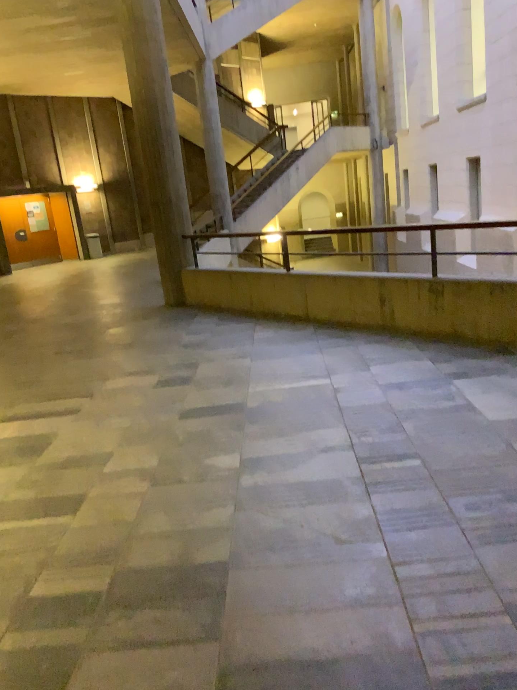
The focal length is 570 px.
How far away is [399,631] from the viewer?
1.78m

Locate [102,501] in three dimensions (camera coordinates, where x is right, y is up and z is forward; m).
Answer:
(-0.76, -0.76, 2.78)

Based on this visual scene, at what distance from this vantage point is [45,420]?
3.98 m

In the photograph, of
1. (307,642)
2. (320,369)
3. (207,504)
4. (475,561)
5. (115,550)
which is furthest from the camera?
(320,369)

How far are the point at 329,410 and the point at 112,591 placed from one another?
1.81 m

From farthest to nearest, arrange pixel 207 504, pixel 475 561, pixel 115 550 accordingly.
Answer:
pixel 207 504 → pixel 115 550 → pixel 475 561

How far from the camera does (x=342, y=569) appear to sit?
82.1 inches

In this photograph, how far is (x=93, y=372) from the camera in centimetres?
500

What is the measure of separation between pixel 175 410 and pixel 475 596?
2.41 metres

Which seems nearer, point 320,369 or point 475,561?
point 475,561

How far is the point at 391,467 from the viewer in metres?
2.79

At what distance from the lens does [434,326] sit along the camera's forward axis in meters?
4.84

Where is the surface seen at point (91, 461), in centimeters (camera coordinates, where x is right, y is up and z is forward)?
(-95, -66, 325)

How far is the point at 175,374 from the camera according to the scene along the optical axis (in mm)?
4663

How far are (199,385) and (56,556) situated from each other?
2.06 metres

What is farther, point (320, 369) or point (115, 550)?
point (320, 369)

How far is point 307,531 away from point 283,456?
0.71 meters

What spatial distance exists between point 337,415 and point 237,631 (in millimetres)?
1771

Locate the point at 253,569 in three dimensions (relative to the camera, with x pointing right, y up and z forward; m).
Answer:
(-0.02, -0.84, 2.15)

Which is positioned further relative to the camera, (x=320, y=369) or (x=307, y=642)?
(x=320, y=369)

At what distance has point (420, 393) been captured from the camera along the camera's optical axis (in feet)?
11.9

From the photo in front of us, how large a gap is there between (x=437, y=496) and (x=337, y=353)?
7.39ft

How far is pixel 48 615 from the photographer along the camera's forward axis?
2.03 metres
